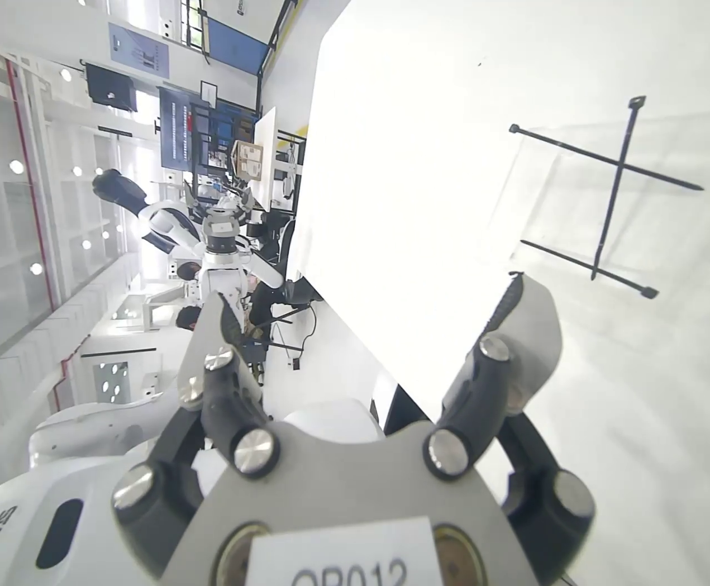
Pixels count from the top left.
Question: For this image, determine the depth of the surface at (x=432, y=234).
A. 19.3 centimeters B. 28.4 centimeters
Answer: B. 28.4 centimeters

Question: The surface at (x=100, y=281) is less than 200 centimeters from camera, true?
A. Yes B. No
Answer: B. No

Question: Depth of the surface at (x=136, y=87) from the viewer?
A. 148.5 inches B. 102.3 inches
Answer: A. 148.5 inches

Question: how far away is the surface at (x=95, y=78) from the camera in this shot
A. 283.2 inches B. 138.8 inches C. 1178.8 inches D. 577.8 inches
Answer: B. 138.8 inches

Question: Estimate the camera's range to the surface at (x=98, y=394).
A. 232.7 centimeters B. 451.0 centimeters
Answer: B. 451.0 centimeters

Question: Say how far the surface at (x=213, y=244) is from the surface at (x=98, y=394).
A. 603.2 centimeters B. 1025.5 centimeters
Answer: A. 603.2 centimeters

